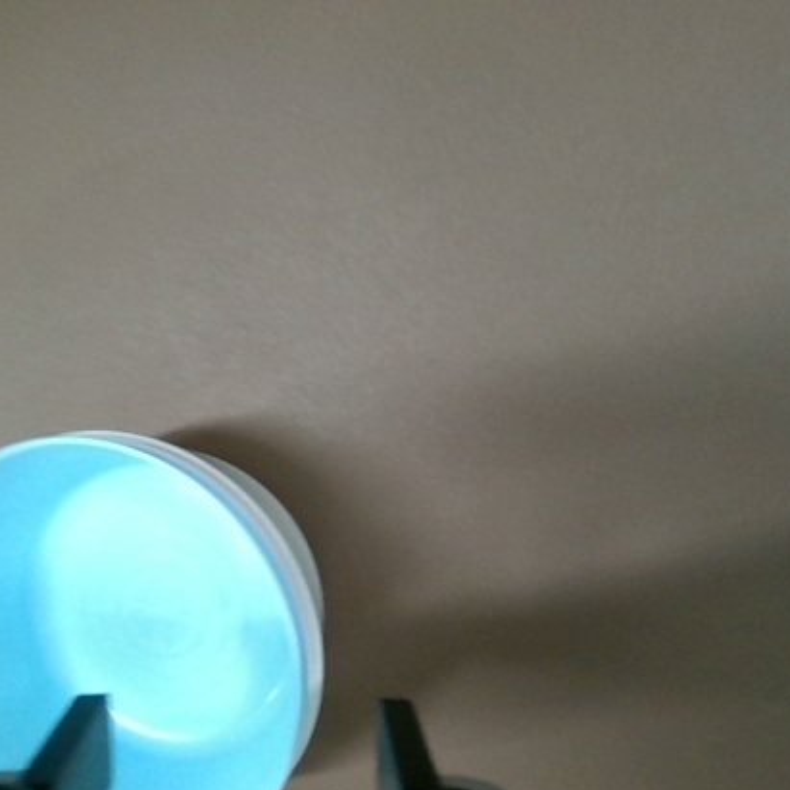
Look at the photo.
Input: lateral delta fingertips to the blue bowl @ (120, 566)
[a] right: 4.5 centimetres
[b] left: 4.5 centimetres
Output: b
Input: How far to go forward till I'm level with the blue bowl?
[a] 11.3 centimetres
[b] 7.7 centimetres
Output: b
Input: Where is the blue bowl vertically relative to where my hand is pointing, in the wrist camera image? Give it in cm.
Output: Up: 1.8 centimetres.
